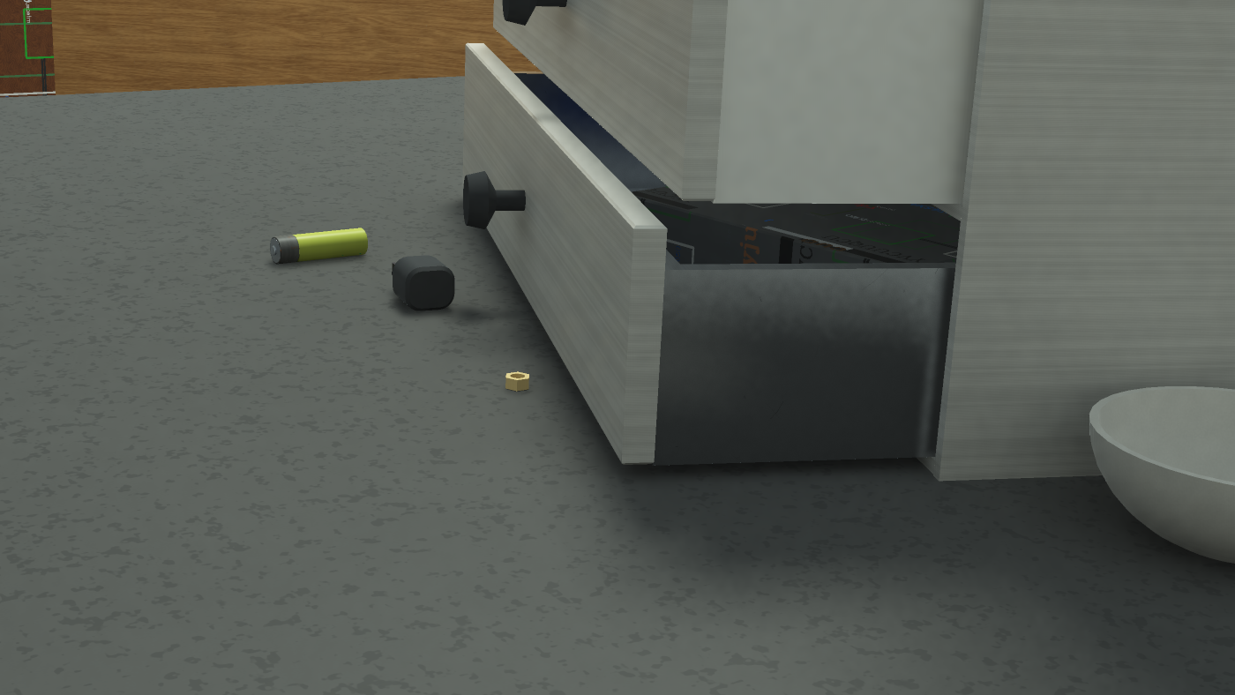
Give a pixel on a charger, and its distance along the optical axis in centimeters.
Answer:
[422, 282], 82.5 centimeters

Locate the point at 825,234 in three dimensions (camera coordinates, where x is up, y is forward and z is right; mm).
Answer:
(45, 694, 83)

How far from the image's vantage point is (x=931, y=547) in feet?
1.925

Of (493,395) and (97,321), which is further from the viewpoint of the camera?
(97,321)

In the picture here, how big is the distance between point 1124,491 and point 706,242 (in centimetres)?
21.0

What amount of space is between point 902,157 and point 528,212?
0.826 feet

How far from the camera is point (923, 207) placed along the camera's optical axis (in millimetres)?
751

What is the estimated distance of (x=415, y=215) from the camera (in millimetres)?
1023

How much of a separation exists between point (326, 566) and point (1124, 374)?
304mm

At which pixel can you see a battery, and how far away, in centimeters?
(318,245), 90.6 centimeters

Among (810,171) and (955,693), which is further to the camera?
(810,171)

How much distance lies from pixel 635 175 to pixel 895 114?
1.575ft

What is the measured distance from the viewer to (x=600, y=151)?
3.522 ft

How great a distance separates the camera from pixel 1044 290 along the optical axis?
63.2cm

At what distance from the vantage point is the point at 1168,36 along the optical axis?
0.612 m

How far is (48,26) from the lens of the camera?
9.231 ft

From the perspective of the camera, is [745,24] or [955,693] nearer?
[955,693]

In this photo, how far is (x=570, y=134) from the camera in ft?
2.515

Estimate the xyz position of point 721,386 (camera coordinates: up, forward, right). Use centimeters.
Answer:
(-1.4, 62.9, 3.7)
